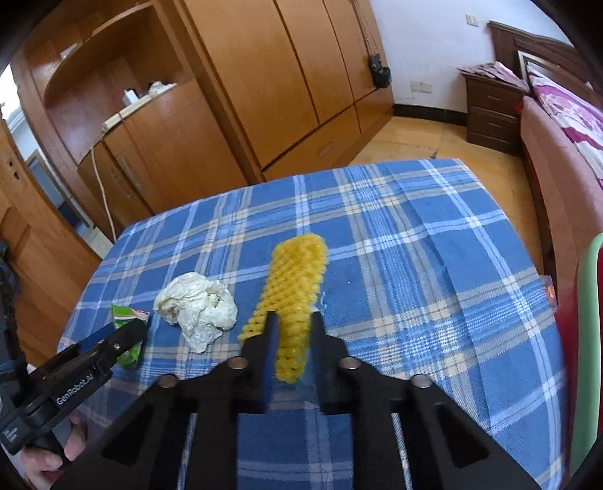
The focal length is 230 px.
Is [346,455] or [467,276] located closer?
[346,455]

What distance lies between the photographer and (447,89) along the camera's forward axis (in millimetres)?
1147

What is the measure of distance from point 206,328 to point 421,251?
167 millimetres

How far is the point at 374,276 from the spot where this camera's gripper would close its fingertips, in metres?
0.065

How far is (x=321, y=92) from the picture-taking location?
851 mm

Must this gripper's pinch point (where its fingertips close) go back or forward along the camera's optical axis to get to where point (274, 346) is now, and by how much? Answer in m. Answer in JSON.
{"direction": "back", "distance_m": 0.035}

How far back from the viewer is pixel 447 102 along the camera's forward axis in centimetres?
123.2

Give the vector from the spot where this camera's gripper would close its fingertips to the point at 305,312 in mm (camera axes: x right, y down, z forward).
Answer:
(4, -8, -9)

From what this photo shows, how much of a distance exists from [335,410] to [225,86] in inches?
30.26

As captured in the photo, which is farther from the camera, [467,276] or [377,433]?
[467,276]

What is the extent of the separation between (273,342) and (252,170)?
763 mm

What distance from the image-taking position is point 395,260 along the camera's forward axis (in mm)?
159

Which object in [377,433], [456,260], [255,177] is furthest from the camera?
[255,177]

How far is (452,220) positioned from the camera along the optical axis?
165 millimetres

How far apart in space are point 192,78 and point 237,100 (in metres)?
0.176

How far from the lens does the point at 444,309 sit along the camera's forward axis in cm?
12.4

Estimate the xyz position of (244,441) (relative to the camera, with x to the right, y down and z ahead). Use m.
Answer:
(-0.031, 0.111, 0.107)

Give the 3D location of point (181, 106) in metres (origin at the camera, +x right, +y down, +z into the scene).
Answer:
(-0.343, -0.455, 0.529)

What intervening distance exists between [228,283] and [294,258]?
0.079 m

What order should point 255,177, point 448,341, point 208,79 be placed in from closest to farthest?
point 448,341 → point 208,79 → point 255,177

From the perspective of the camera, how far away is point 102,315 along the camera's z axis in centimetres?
22.2

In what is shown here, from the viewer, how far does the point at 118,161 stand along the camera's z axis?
1.684ft

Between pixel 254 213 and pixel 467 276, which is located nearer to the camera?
pixel 467 276

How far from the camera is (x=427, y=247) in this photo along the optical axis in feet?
0.513

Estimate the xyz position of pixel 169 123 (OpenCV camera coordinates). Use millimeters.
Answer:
(-374, -400, 531)

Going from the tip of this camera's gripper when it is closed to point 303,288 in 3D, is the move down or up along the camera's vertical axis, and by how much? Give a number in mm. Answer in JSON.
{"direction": "up", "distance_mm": 20}

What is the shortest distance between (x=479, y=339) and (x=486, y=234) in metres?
0.092
